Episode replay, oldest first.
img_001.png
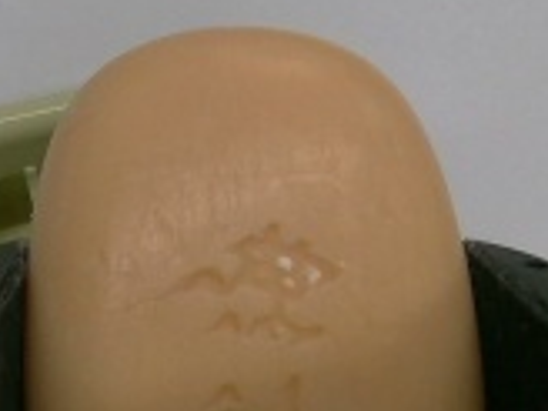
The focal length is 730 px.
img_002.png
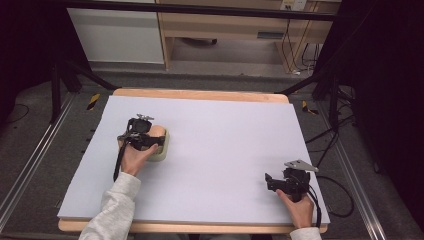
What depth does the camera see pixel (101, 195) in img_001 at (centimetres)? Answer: 8.1 centimetres
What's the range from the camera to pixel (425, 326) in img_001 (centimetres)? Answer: 8.3 centimetres
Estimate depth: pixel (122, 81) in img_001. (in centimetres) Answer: 9.0 centimetres
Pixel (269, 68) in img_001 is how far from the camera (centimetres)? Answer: 9.1 centimetres
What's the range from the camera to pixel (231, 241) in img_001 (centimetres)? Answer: 7.9 centimetres
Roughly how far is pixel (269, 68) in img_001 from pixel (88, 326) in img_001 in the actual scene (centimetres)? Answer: 3.8 centimetres
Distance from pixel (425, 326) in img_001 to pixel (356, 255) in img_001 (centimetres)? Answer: 1.1 centimetres
